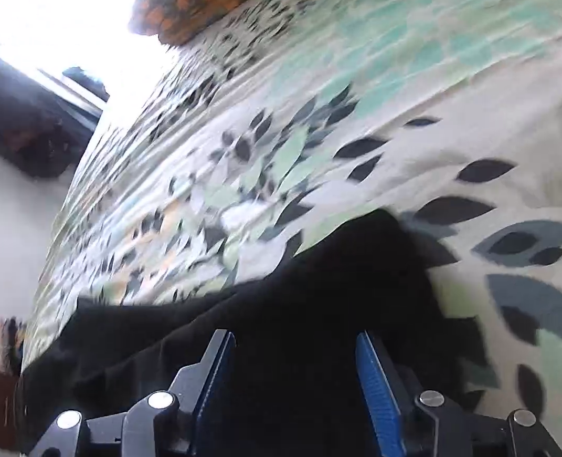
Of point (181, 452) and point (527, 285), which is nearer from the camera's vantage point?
point (181, 452)

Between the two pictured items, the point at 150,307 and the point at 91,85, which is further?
the point at 91,85

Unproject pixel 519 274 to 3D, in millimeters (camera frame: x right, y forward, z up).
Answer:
(100, 107, -17)

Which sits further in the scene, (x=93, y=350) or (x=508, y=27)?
(x=93, y=350)

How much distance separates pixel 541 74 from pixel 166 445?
0.255 meters

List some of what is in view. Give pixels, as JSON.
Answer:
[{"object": "pants", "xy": [289, 292]}]

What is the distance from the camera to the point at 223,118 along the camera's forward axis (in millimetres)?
384

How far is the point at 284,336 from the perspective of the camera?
0.157m

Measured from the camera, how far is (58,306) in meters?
0.517

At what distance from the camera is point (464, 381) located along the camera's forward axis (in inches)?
4.02

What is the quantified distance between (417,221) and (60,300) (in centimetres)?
64.5

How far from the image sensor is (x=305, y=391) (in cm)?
14.1

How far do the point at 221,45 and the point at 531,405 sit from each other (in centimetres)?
75.3

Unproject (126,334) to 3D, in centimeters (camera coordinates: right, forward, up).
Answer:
(-13.1, 23.9, -8.7)

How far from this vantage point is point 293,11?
0.489 m

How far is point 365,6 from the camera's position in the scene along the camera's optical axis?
33.0 cm

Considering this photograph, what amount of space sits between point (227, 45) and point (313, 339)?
25.52 inches

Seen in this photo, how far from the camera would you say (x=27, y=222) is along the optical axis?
74.95 inches
